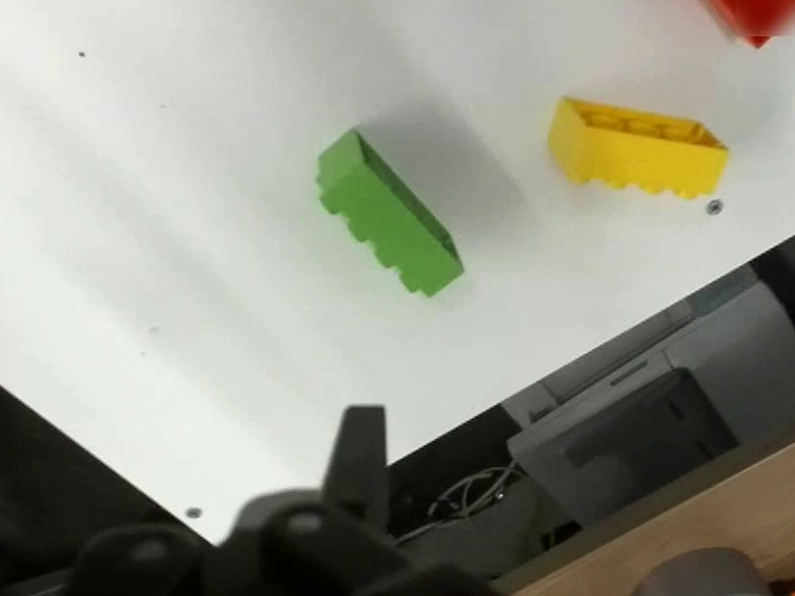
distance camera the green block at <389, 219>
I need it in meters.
0.324 m
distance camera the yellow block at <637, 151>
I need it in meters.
0.327 m
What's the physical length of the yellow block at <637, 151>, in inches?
2.8 in
